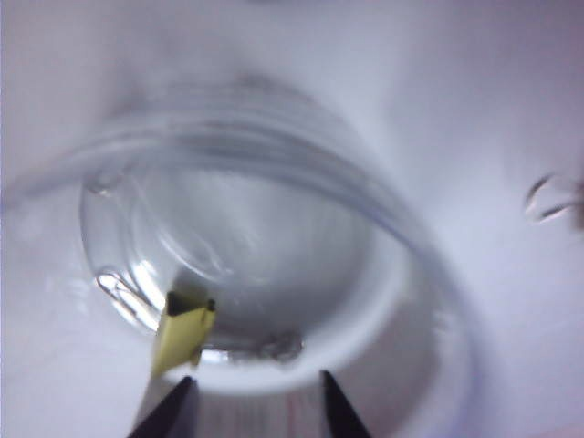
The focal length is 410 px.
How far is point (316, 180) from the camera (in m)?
0.12
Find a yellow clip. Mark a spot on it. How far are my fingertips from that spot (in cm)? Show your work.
Where the fingertips would meet: at (259, 386), depth ≈ 9.5 cm
Yellow clip: at (187, 321), depth ≈ 12.8 cm
Forward = object depth − fingertip depth = 12.8 − 9.5 = 3.3 cm
Right of the fingertips ≈ -2.5 cm
Down from the fingertips ≈ -0.7 cm
Total distance = √(forward² + right² + down²) = √(3.3² + (-2.5)² + (-0.7)²) = 4.2 cm
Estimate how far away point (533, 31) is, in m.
0.11
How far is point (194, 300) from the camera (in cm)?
13.4
